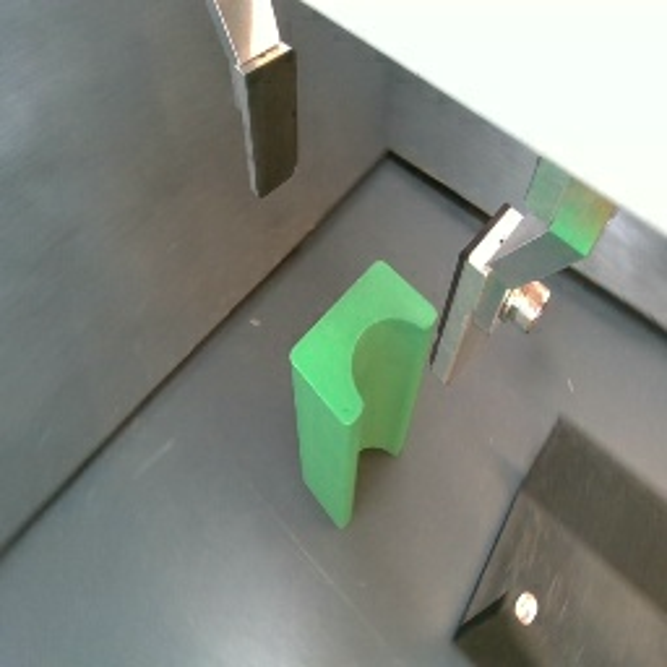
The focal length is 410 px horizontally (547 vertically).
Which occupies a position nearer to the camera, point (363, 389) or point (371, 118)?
point (363, 389)

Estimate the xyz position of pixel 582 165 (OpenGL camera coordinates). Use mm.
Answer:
(41, 21, -65)

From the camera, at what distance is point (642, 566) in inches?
8.38

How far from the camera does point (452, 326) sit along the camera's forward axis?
0.431ft

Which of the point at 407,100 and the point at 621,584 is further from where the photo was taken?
the point at 407,100

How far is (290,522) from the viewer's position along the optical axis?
0.24 m

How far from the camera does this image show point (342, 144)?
352mm

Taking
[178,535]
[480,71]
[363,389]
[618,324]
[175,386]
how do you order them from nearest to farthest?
1. [480,71]
2. [363,389]
3. [178,535]
4. [175,386]
5. [618,324]

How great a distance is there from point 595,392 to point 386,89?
10.23 inches

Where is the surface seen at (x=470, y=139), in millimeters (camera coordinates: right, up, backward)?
(123, 126, -346)

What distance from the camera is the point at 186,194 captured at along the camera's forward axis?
0.28 metres

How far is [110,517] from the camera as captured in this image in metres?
0.24

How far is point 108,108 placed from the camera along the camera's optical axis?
0.824 ft

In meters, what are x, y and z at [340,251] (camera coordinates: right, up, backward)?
(0.012, 0.052, -0.336)

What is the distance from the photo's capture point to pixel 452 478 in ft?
0.82

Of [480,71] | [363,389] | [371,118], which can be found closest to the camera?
[480,71]

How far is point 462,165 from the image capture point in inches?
13.76

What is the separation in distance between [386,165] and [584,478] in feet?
0.84

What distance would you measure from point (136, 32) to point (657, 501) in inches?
14.31

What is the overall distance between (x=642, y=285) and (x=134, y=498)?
1.190 feet

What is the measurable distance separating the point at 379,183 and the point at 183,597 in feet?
0.95

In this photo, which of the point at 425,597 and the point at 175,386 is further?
the point at 175,386

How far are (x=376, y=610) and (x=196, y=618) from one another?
0.317 feet
